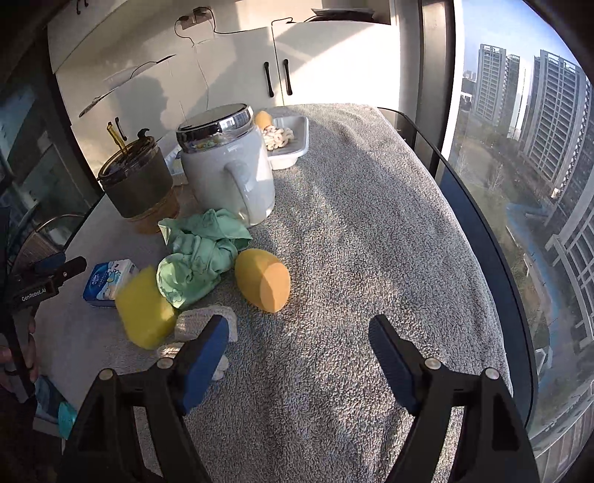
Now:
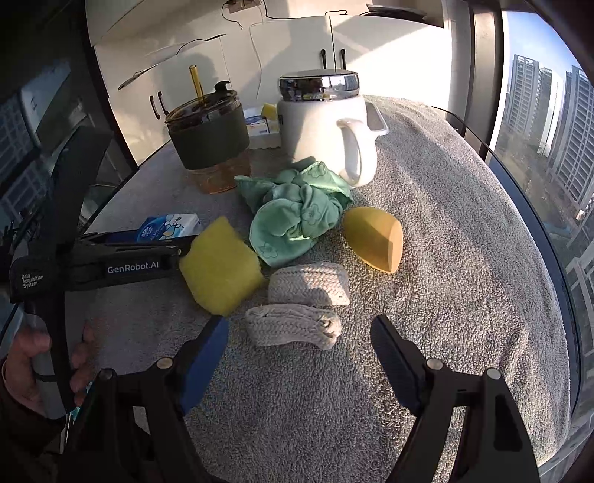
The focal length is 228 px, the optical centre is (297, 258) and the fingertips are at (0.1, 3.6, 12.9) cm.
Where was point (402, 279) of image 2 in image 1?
[290, 315]
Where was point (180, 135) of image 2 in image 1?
[111, 190]
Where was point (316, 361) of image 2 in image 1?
[213, 388]
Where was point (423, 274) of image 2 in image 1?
[313, 309]
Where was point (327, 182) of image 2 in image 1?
[214, 231]
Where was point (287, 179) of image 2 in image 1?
[191, 226]
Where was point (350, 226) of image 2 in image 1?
[239, 268]
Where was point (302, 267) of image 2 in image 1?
[195, 311]
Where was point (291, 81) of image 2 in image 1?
[182, 133]
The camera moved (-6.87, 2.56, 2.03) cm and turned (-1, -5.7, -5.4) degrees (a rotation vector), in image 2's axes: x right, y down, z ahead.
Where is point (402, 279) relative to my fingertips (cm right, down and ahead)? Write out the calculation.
Same point in image 1: (290, 315)
Lens distortion: too large to triangulate
Estimated depth ~ 15.5 cm
Right of the camera ~ 7.7 cm
Down from the camera ~ 1.6 cm
From the fingertips = (right, down, depth) - fingertips = (7.7, 1.6, 15.5) - (0.1, 3.6, 12.9) = (7.6, -2.0, 2.6) cm
Would closing now pinch that exact spot? no
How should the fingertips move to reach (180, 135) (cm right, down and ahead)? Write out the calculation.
Same point in image 1: (111, 190)
Lens distortion: noticeable, but triangulation still works here
Corrected for the turn = (111, 190) rotated by (1, 5.7, 5.4) degrees = (152, 175)
Parallax in y = 175 - 135 = 40 px
Pixels from centre = 175 - 258 = -83 px
Depth = (focal length * move down - pixels from centre * move ahead) / parallax = (228 * 2.56 - (-83) * 2.03) / 40 = (583.68 - (-168.49)) / 40 = 752.17 / 40 = 18.8 cm
Right of the camera ~ -12.0 cm
Down from the camera ~ -12.7 cm
From the fingertips = (right, down, depth) - fingertips = (-12.0, -12.7, 18.8) - (0.1, 3.6, 12.9) = (-12.1, -16.3, 5.9) cm
Would closing now pinch that exact spot? no
